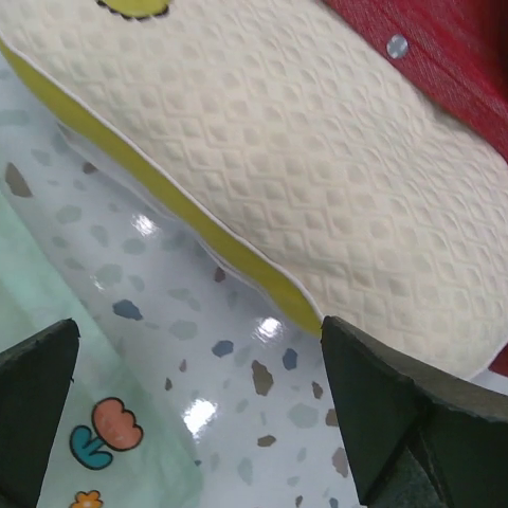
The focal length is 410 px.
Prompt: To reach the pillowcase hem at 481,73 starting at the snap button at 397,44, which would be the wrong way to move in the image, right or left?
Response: left

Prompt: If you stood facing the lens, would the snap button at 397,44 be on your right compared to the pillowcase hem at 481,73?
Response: yes

